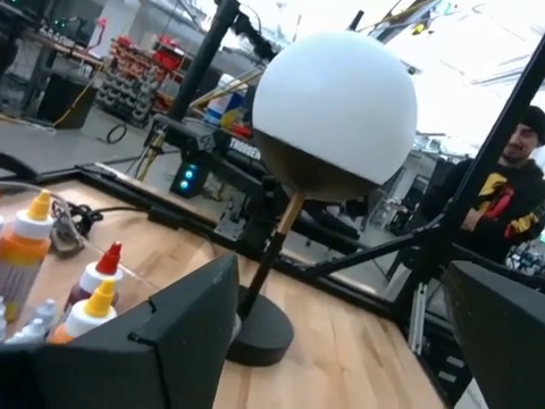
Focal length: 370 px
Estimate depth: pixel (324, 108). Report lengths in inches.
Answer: 16.7in.
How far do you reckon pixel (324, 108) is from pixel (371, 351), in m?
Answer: 0.456m.
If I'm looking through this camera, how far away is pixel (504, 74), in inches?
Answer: 173.7in.
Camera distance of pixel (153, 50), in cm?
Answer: 450.2cm.
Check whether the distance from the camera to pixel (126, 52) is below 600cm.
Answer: Yep.
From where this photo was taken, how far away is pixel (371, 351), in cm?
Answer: 64.8cm.
